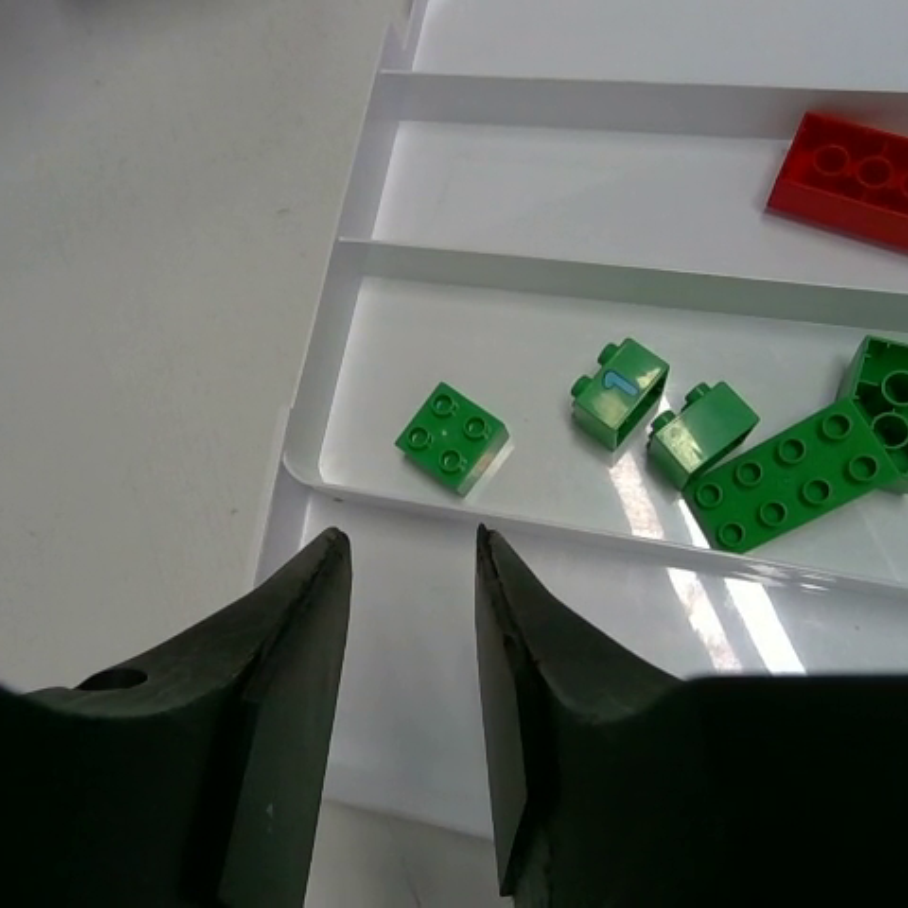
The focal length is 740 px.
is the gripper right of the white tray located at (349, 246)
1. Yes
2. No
1. Yes
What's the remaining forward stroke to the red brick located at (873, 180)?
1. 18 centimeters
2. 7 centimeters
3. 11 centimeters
1. 18 centimeters
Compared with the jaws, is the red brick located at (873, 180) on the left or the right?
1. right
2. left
1. right
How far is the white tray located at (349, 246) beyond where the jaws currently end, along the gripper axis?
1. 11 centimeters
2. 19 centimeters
2. 19 centimeters
